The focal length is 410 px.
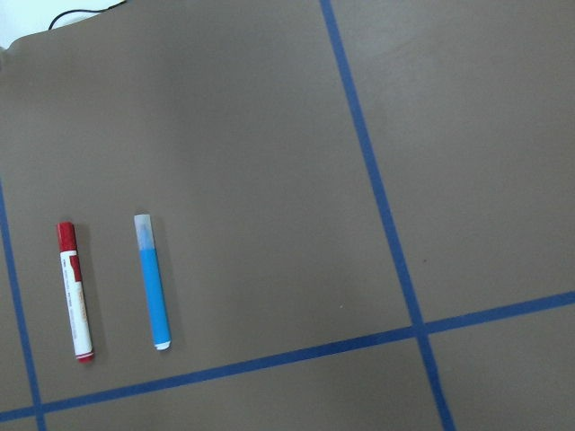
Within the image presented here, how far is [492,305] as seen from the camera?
1.147ft

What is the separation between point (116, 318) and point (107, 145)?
0.591 ft

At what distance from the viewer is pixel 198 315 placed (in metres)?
0.40

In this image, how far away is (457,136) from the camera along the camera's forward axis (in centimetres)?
36.7

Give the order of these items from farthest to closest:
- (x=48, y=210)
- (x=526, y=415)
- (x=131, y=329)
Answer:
1. (x=48, y=210)
2. (x=131, y=329)
3. (x=526, y=415)

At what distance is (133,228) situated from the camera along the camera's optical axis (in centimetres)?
42.3

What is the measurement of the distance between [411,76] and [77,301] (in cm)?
39.2

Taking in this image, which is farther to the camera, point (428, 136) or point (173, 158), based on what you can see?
point (173, 158)

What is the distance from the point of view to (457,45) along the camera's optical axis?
0.37 metres

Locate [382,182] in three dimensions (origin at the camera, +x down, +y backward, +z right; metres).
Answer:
(-0.028, -0.377, 0.086)

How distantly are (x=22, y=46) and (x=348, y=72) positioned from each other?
367 mm

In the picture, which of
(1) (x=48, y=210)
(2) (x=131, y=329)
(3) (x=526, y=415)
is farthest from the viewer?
(1) (x=48, y=210)

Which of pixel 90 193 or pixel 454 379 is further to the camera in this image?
pixel 90 193

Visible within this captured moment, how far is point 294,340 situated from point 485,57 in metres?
0.31

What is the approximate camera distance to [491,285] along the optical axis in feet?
1.15

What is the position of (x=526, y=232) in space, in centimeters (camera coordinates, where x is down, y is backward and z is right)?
(1.5, -34.9, 20.2)

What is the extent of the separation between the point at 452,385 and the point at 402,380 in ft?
0.13

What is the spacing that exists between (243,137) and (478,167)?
21.8 cm

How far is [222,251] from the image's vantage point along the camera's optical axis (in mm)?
402

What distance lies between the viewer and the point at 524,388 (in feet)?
1.11

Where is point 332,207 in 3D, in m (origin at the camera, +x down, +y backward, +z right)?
(-0.006, -0.384, 0.042)

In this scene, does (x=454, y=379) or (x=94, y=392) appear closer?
(x=454, y=379)

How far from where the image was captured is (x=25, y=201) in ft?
1.48
